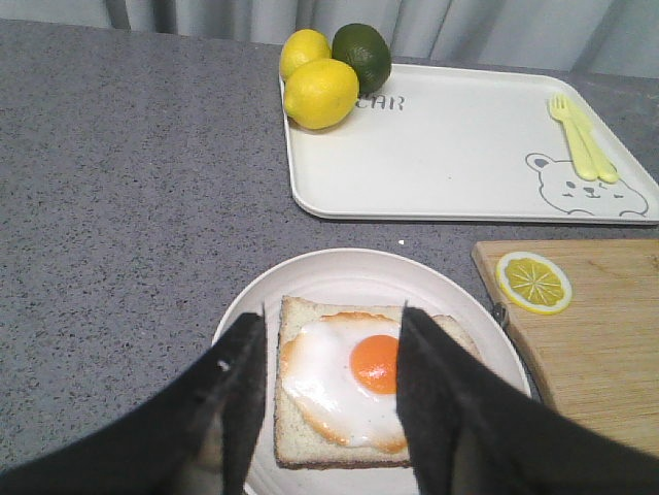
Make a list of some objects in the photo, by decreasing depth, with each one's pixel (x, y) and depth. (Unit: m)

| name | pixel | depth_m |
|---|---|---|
| yellow fork | [559, 109] | 0.609 |
| white tray | [434, 142] | 0.530 |
| yellow lemon | [305, 45] | 0.526 |
| yellow lemon | [321, 93] | 0.476 |
| lemon slice | [532, 282] | 0.388 |
| white plate | [357, 276] | 0.376 |
| wooden cutting board | [595, 362] | 0.348 |
| fried egg | [339, 370] | 0.305 |
| bread slice | [297, 444] | 0.280 |

